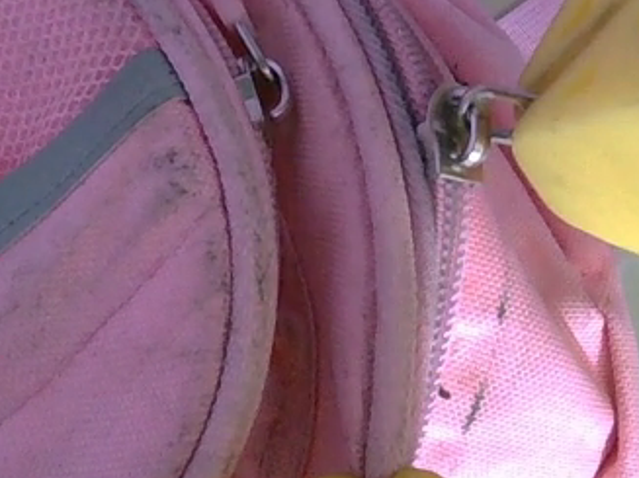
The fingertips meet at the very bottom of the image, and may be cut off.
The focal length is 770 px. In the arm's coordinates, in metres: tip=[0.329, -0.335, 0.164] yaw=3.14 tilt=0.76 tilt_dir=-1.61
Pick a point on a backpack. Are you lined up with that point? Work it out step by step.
Backpack: pixel (170, 79)
Going straight down, the gripper lands at: (371, 467)
Error right in the picture ≈ -0.029 m
Error up in the picture ≈ 0.053 m
Picture right, in the arm's axes = (cos(yaw), sin(yaw)) = (cos(3.14), sin(3.14)) = (-1.000, 0.002)
Picture up, in the arm's axes = (-sin(yaw), cos(yaw)) = (-0.002, -1.000)
Move = error right · picture right + error up · picture up = -0.029 · (-1.000, 0.002) + 0.053 · (-0.002, -1.000) = (0.029, -0.053) m
Target = tip + move = (0.329, -0.335) + (0.029, -0.053) = (0.358, -0.388) m
Length of the move = √(0.029² + (-0.053)²) = 0.060 m
Lined up (within 0.02 m)? 0.060 ≥ 0.02, so no
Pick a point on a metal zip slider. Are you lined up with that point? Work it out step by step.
Metal zip slider: pixel (462, 133)
Going straight down, the gripper lands at: (371, 467)
Error right in the picture ≈ 0.011 m
Error up in the picture ≈ 0.044 m
Picture right, in the arm's axes = (cos(yaw), sin(yaw)) = (cos(3.14), sin(3.14)) = (-1.000, 0.002)
Picture up, in the arm's axes = (-sin(yaw), cos(yaw)) = (-0.002, -1.000)
Move = error right · picture right + error up · picture up = 0.011 · (-1.000, 0.002) + 0.044 · (-0.002, -1.000) = (-0.011, -0.044) m
Target = tip + move = (0.329, -0.335) + (-0.011, -0.044) = (0.318, -0.379) m
Length of the move = √((-0.011)² + (-0.044)²) = 0.045 m
Lined up (within 0.02 m)? 0.045 ≥ 0.02, so no
